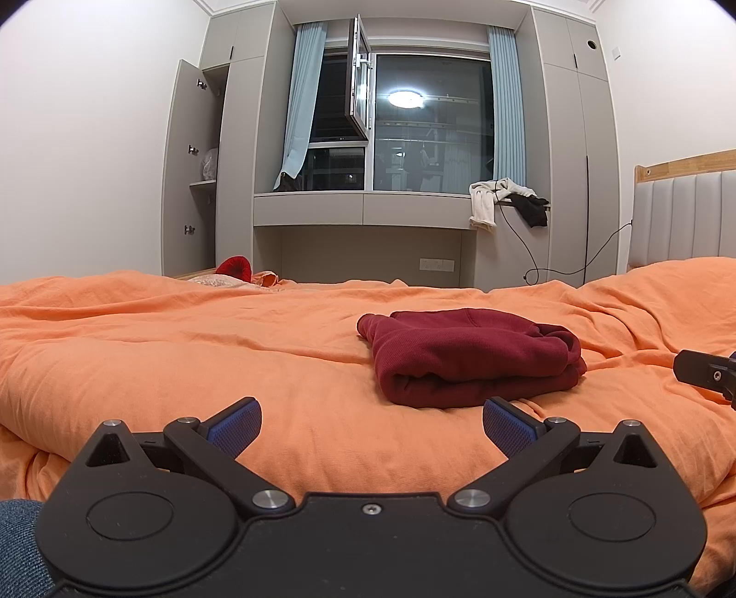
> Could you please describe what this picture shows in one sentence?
A black gripper is held in front of a bed with an orange cover and a folded dark red cloth on it, with gray cabinets and a window in the background.
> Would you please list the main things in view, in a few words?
Bed, folded red cloth, window, blue curtains, gray cabinets, black gripper
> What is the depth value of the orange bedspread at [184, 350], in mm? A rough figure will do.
334mm.
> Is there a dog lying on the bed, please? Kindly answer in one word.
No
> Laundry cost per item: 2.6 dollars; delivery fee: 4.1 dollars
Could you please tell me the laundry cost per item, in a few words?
2.6 dollars
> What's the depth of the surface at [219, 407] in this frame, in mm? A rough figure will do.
Somewhere near 229mm.
